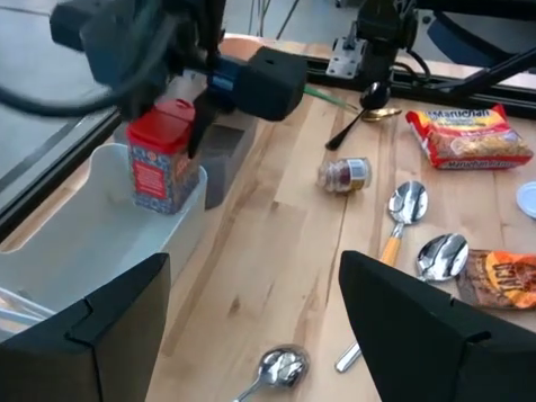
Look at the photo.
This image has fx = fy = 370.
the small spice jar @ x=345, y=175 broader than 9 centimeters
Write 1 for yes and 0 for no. 0
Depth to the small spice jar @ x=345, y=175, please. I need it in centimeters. 44.8 centimeters
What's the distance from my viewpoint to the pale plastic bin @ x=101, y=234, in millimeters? 417 millimeters
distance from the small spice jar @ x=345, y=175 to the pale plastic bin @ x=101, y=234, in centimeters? 29.9 centimeters
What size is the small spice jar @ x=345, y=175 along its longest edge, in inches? 2.5 inches
